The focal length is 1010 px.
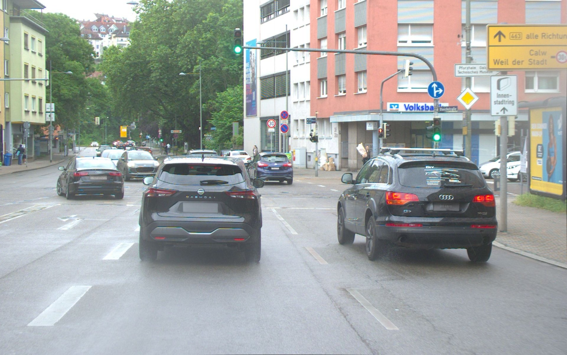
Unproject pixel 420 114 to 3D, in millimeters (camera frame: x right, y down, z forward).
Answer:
(8185, -3469, 59686)

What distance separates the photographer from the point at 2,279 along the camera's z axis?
12791mm

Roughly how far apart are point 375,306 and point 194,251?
13.6ft

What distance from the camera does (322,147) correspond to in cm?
7294

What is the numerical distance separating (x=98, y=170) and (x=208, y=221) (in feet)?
64.2

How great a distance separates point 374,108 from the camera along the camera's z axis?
201 ft

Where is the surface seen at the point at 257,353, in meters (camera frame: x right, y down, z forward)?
(-0.19, 1.47, 8.37)

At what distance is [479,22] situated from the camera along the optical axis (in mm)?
60838

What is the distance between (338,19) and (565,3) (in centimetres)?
1499

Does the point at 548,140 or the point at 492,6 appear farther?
the point at 492,6

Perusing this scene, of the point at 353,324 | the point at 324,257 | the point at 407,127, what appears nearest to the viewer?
the point at 353,324

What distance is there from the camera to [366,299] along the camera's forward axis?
11618 mm

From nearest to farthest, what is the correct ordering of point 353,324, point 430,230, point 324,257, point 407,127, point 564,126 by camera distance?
point 353,324, point 430,230, point 324,257, point 564,126, point 407,127

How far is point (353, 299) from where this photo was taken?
11.7 meters

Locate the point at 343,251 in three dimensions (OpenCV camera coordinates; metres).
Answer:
(1.09, 1.36, 17.89)

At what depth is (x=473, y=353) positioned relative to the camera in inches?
330

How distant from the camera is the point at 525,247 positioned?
63.7 feet

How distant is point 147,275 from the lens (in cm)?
1343

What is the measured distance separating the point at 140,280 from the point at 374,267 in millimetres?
3921

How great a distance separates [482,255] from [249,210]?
13.8 ft

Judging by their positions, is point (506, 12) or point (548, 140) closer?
point (548, 140)

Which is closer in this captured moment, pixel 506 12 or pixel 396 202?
pixel 396 202

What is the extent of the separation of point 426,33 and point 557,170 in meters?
31.6
